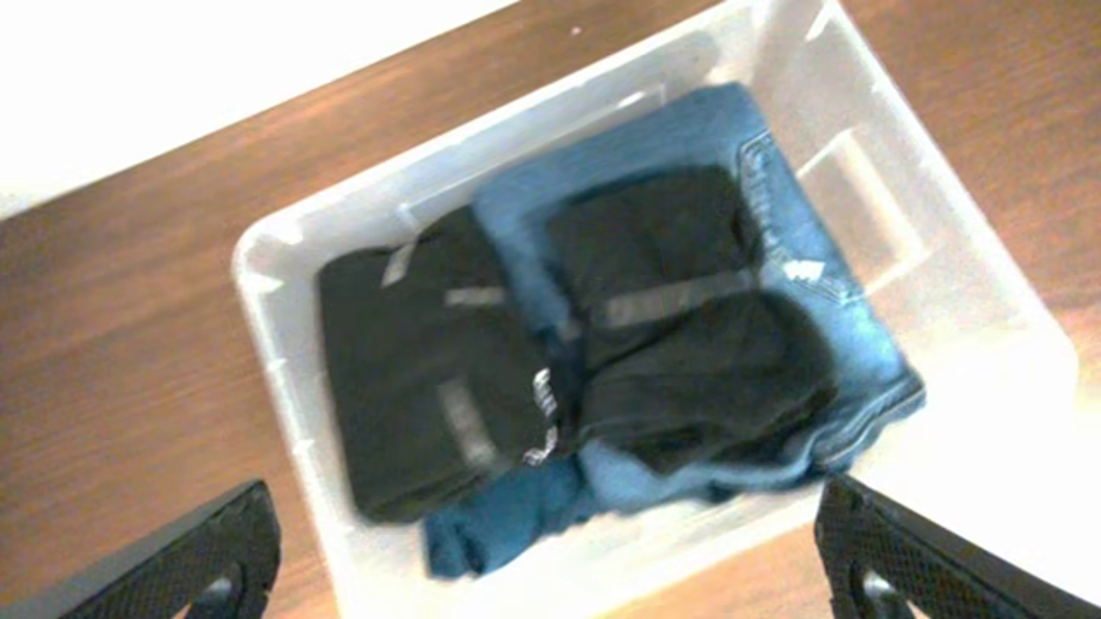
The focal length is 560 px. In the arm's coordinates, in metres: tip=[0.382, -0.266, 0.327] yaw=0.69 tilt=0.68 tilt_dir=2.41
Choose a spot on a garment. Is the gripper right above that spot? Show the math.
Garment: at (434, 360)
Where the gripper would land: (597, 453)
Gap right in the picture ~ -0.087 m
Gap up in the picture ~ 0.051 m
Picture right, in the arm's axes = (cos(yaw), sin(yaw)) = (cos(0.69), sin(0.69)) = (0.771, 0.637)
Picture up, in the arm's axes = (-sin(yaw), cos(yaw)) = (-0.637, 0.771)
Move = gap right * picture right + gap up * picture up = -0.087 * (0.771, 0.637) + 0.051 * (-0.637, 0.771) = (-0.100, -0.016) m
Goal = tip + move = (0.382, -0.266) + (-0.100, -0.016) = (0.282, -0.282) m
Distance to move = sqrt((-0.100)**2 + (-0.016)**2) = 0.101 m
Lined up (within 0.02 m)? 0.101 >= 0.02, so no
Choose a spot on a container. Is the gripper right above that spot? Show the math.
Container: at (960, 310)
Where the gripper would land: (597, 453)
Gap right in the picture ~ 0.215 m
Gap up in the picture ~ 0.084 m
Picture right, in the arm's axes = (cos(yaw), sin(yaw)) = (cos(0.69), sin(0.69)) = (0.771, 0.637)
Picture up, in the arm's axes = (-sin(yaw), cos(yaw)) = (-0.637, 0.771)
Move = gap right * picture right + gap up * picture up = 0.215 * (0.771, 0.637) + 0.084 * (-0.637, 0.771) = (0.112, 0.202) m
Goal = tip + move = (0.382, -0.266) + (0.112, 0.202) = (0.494, -0.064) m
Distance to move = sqrt(0.112**2 + 0.202**2) = 0.231 m
Lined up (within 0.02 m)? 0.231 >= 0.02, so no
